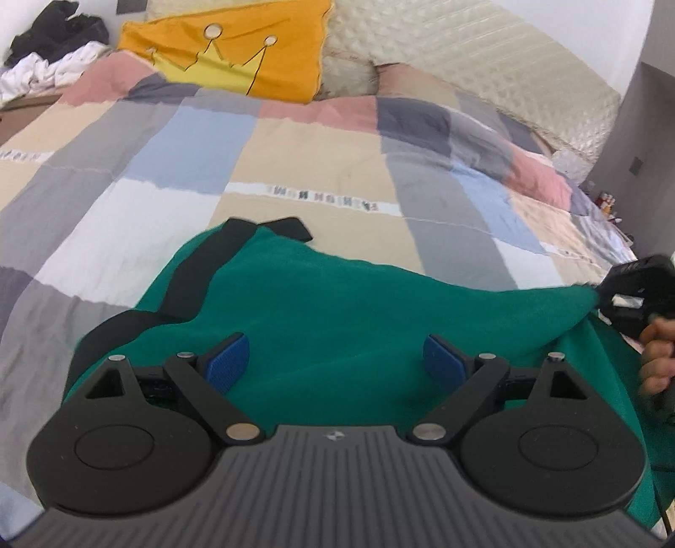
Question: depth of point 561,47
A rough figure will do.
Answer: Maybe 71 centimeters.

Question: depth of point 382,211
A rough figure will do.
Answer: Maybe 44 centimeters.

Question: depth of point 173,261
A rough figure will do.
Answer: Maybe 23 centimeters.

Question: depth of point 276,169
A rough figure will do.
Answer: Maybe 45 centimeters.

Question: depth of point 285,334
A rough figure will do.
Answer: Maybe 19 centimeters.

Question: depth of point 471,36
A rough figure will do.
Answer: Maybe 74 centimeters.

